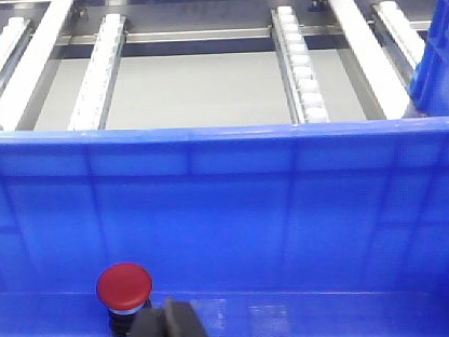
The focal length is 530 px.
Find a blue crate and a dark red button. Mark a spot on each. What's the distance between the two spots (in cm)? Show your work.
Blue crate: pixel (335, 253), depth ≈ 41.1 cm
Dark red button: pixel (123, 287), depth ≈ 36.7 cm
Difference in the image plane ≈ 16.2 cm
Depth difference = 41.1 − 36.7 = 4.4 cm
Straight-line distance = √(difference in the image plane² + depth difference²) = √(16.2² + 4.4²) = 16.8 cm
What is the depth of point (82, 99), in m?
0.744
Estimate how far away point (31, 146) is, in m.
0.360
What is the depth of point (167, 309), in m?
0.111
